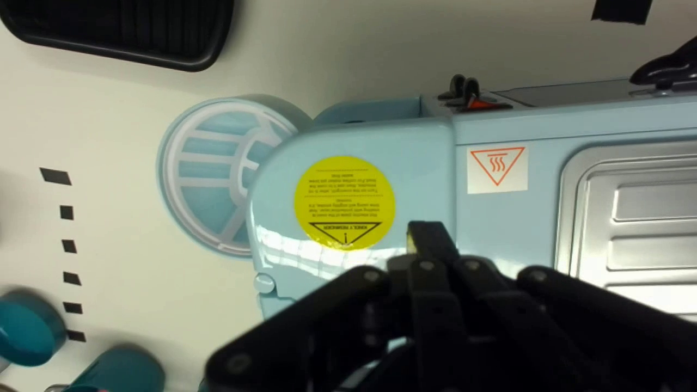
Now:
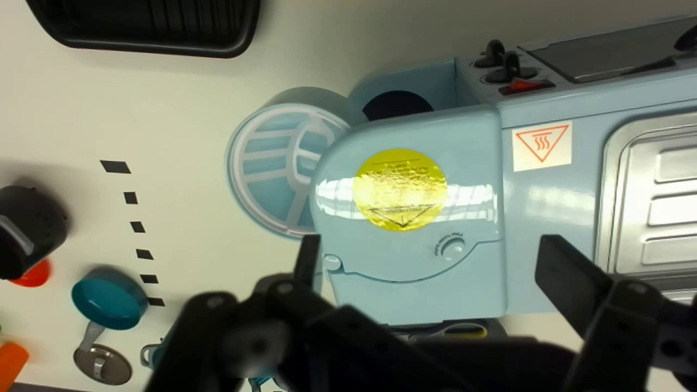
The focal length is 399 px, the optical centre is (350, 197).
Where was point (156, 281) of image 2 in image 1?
[80, 311]
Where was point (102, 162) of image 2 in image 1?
[42, 170]
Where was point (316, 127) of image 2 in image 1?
[266, 137]
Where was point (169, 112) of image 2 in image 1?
[123, 123]
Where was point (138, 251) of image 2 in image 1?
[65, 275]
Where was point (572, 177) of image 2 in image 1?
[528, 206]
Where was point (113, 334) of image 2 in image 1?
[18, 371]
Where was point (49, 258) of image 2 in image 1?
out of view
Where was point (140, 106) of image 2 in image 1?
[93, 113]
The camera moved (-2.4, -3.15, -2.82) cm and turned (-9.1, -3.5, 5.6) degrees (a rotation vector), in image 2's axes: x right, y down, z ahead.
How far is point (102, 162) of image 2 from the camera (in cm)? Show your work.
Match in image 1: (42, 170)
Lens distortion: small
Without the rotation = (42, 170) rotated by (9.1, 3.5, -5.6) degrees = (70, 136)
Shift in x = 70 - 102 = -32 px
Pixels from centre = 70 - 350 = -280 px
Depth = (focal length * move right - pixels from centre * move ahead) / shift = (399 * (-2.4) - (-280) * (-2.82)) / (-32) = (-957.6 - 789.6) / (-32) = -1747.2 / (-32) = 54.6 cm
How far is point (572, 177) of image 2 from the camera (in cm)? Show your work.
Match in image 1: (528, 206)
Lens distortion: small
Without the rotation = (528, 206) rotated by (9.1, 3.5, -5.6) degrees = (557, 122)
Shift in y = 122 - 177 = -55 px
Pixels from centre = 122 - 197 = -75 px
Depth = (focal length * move down - pixels from centre * move ahead) / shift = (399 * (-3.15) - (-75) * (-2.82)) / (-55) = (-1256.85 - 211.5) / (-55) = -1468.35 / (-55) = 26.7 cm
